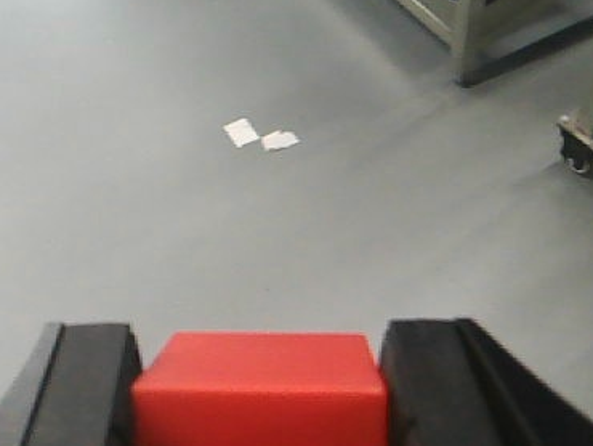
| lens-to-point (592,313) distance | 1.2 metres |
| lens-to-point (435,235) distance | 1.3 metres |
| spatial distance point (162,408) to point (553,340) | 1.2 metres |
